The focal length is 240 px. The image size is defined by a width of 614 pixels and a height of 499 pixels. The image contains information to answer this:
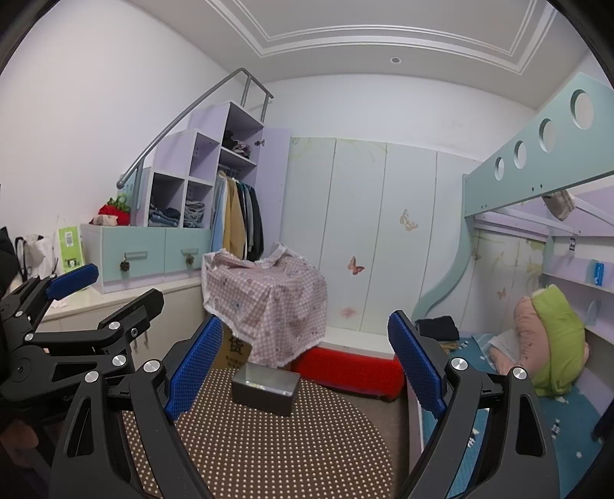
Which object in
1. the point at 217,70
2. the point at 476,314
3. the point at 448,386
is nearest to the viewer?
the point at 448,386

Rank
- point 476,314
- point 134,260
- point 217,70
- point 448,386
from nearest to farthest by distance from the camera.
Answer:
point 448,386
point 134,260
point 476,314
point 217,70

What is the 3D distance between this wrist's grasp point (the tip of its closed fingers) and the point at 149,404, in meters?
0.092

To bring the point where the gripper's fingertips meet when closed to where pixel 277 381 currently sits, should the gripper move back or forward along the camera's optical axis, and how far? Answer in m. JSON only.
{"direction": "forward", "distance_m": 0.356}

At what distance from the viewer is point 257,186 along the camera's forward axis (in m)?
1.851

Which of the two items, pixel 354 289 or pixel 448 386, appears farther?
pixel 354 289

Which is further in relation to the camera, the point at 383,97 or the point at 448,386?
the point at 383,97

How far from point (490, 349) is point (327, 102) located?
90.58 inches

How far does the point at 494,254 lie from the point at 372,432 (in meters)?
1.662

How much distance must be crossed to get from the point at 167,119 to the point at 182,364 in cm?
176.9

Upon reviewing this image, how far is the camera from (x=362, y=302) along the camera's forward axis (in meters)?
1.740

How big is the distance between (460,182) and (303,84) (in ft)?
5.309

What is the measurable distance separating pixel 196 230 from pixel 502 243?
214.1cm

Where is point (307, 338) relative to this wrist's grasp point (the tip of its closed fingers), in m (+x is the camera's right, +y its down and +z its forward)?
(0.029, 0.508, 1.356)

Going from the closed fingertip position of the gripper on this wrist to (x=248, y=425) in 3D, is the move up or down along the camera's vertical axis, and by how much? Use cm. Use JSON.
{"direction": "down", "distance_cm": 32.2}

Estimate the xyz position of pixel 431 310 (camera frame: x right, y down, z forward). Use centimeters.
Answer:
(96.2, 41.3, 155.1)

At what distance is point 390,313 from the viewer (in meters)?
1.675

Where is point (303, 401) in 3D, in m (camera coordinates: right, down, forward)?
(0.002, 0.360, 0.506)

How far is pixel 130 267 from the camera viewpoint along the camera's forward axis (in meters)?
0.895

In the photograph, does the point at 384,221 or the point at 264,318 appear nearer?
the point at 264,318

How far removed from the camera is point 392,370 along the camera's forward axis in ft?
4.367

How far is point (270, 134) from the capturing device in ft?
5.914

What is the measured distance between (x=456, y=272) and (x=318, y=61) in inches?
81.30

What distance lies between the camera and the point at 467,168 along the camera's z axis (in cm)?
139.7

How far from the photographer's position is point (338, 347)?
1492 millimetres

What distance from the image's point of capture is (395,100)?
156.4cm

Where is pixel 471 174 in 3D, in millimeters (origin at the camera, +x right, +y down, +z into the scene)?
(1150, -550, 1252)
